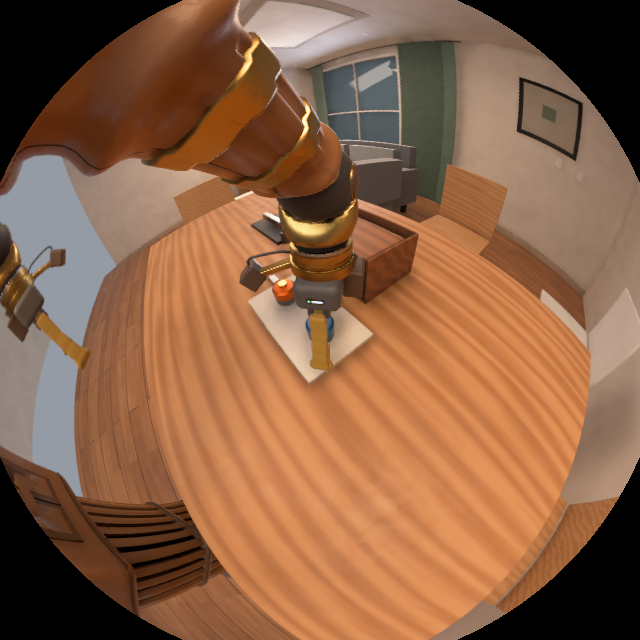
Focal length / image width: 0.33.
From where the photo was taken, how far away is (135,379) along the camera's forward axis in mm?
1143

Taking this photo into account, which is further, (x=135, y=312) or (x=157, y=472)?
(x=135, y=312)

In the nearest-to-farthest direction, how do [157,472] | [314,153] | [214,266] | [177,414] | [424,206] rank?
[314,153]
[177,414]
[214,266]
[157,472]
[424,206]

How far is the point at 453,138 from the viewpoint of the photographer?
1583 millimetres

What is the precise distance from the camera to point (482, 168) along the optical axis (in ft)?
5.313

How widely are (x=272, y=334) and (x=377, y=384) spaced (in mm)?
189

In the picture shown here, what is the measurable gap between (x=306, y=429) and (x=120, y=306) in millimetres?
2932

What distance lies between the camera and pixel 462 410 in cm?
24.0

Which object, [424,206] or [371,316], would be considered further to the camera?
[424,206]

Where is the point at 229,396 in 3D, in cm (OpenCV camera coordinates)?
(-14.3, 12.1, 29.6)

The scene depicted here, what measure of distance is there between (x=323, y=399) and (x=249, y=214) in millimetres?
777

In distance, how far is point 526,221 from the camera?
151.3cm

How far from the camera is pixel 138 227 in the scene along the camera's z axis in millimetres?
2533

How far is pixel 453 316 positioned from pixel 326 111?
185.97 inches

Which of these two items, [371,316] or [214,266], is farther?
[214,266]

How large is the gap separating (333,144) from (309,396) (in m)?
0.290

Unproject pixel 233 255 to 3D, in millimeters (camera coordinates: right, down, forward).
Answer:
(-251, -187, 554)

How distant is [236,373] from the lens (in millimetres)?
321

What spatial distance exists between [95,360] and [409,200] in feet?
12.964

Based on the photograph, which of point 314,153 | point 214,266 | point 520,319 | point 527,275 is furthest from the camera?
point 527,275

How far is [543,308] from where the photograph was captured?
12.63 inches

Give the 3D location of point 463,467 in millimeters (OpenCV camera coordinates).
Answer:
(196, 202, 188)

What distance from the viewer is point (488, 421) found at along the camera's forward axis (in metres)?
0.219
